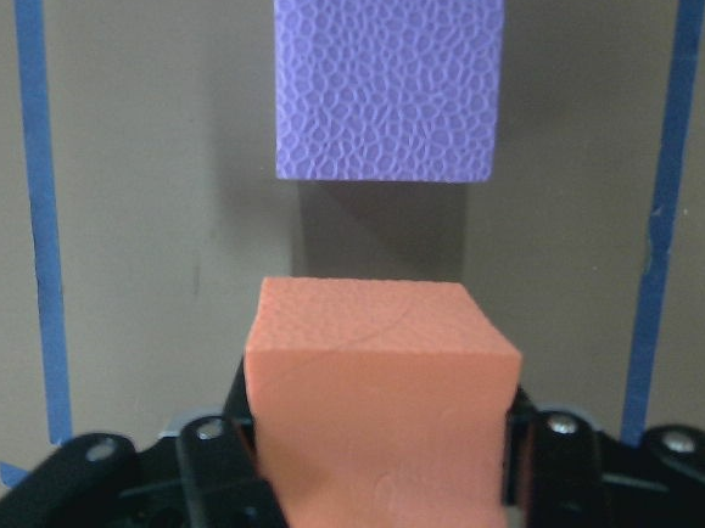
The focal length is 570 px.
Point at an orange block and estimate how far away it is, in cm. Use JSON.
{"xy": [380, 396], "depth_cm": 12.2}
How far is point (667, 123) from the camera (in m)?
0.211
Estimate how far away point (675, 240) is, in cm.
22.1
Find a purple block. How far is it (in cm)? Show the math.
Pixel: (389, 66)
Opposite edges: (276, 63), (500, 67)
Size in pixels = sqrt((500 - 276)^2 + (67 - 63)^2) = 224 px
True size: about 5.7 cm
Depth = focal length * true size / size in pixels = 570 * 5.7 / 224 = 14.5 cm
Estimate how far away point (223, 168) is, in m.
0.215
